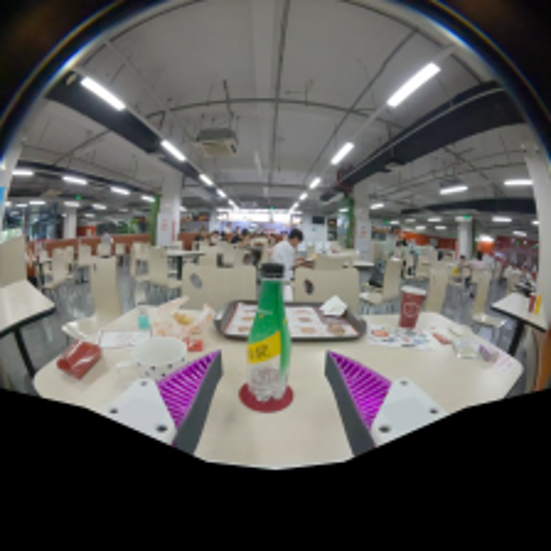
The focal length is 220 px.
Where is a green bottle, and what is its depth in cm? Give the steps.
Location: (266, 350)
Edges: (252, 332), (289, 332)
Apparent span = 289 - 252 = 37 px
True span: about 4.7 cm
Distance = focal length * true span / apparent span = 220 * 4.7 / 37 = 27.9 cm
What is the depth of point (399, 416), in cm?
6.1
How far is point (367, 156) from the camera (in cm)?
465.2
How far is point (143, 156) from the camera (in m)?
4.36
